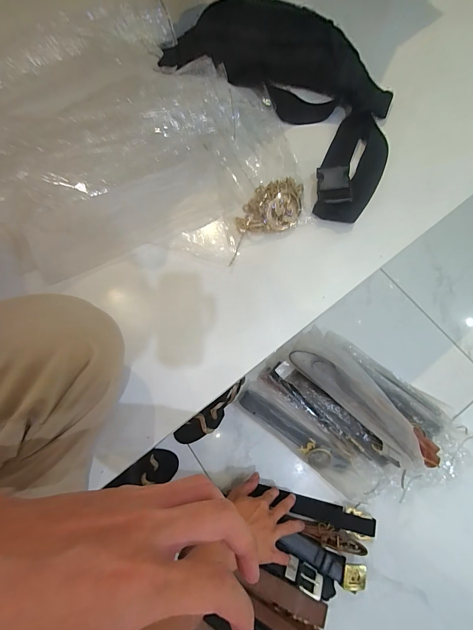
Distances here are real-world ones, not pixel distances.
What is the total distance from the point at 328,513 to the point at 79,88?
2.666 feet

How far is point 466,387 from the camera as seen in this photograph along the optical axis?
2.028 ft

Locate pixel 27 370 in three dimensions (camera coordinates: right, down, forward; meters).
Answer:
(-0.151, 0.040, 0.208)

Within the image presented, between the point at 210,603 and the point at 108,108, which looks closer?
the point at 210,603

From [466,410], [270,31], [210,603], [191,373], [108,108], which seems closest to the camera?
[210,603]

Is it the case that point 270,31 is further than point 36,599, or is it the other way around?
point 270,31

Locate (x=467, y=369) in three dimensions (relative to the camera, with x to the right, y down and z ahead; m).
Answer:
(0.508, 0.119, 0.632)

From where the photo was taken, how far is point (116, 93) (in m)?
0.402

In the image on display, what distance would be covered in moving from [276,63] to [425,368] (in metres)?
0.648

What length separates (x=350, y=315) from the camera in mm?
680

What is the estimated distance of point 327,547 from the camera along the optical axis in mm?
518

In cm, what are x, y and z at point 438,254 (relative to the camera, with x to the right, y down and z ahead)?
(49.1, -14.8, 69.9)

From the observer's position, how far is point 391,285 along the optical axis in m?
0.682

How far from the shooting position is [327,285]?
1.220 feet

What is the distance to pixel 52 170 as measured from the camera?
15.64 inches

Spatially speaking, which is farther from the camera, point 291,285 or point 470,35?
point 470,35

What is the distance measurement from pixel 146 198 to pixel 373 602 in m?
0.798

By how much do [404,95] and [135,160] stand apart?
446mm

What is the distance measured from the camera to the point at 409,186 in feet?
1.361

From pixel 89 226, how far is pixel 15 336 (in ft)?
0.754

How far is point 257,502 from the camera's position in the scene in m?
0.488

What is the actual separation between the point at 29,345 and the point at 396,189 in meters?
0.473

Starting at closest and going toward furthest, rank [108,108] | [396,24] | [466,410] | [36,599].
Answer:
[36,599] → [108,108] → [396,24] → [466,410]
